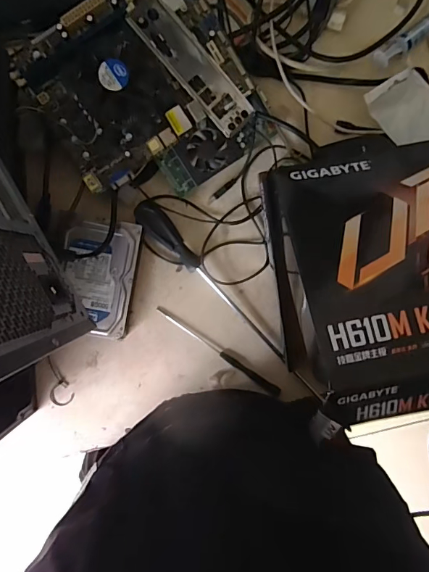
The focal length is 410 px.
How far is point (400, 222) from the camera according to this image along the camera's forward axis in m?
0.380

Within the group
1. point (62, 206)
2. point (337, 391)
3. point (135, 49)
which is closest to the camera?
point (337, 391)

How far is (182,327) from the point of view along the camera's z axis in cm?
52.9

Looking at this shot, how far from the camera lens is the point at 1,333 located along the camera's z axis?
0.226 metres

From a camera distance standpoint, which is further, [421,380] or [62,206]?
[62,206]

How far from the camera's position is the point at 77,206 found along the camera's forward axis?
49.7 centimetres

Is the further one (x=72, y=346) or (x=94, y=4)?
(x=72, y=346)

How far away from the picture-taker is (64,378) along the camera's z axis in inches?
21.15

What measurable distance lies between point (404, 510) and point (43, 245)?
1.351 ft

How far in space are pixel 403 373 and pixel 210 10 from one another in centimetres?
42.1

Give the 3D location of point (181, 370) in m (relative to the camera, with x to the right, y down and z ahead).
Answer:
(-0.042, 0.109, 0.537)

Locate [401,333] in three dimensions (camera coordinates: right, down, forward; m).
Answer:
(0.165, 0.042, 0.354)

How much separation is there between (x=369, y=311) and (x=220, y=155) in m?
0.255

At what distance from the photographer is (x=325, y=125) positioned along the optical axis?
0.503 meters

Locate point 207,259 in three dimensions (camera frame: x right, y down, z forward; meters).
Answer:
(-0.008, -0.033, 0.524)

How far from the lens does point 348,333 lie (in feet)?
1.164

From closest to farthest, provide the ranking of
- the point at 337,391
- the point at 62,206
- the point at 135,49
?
the point at 337,391
the point at 135,49
the point at 62,206

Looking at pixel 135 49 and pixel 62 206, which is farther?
pixel 62 206

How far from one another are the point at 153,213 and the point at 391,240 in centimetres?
26.8

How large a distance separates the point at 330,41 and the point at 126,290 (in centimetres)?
39.2

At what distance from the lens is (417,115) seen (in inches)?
18.79

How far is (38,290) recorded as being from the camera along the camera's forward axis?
0.962 ft

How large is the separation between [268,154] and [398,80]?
164 mm
